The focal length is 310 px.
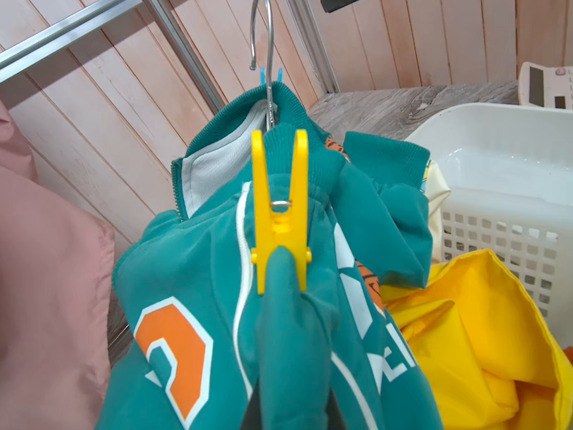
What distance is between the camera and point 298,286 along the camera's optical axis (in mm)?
87

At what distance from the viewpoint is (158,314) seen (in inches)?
5.46

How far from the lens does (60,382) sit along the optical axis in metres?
0.29

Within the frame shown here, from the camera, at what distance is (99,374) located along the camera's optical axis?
318 mm

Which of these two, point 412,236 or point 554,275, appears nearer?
point 412,236

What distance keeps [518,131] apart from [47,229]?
1.874 feet

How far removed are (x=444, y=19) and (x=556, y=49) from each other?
0.19m

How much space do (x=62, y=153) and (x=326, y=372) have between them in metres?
0.62

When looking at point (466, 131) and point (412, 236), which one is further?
point (466, 131)

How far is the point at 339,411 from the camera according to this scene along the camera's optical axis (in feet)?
0.25

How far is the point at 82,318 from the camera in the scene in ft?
1.15

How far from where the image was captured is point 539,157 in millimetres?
353

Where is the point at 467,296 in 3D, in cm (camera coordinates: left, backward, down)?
(-13.5, -22.6, 5.7)

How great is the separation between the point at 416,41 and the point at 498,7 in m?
0.16

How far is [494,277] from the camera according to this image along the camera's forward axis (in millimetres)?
214

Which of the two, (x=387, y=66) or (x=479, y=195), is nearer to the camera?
(x=479, y=195)

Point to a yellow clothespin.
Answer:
(280,210)

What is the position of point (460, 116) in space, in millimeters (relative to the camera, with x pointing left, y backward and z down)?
(-237, -404, -125)
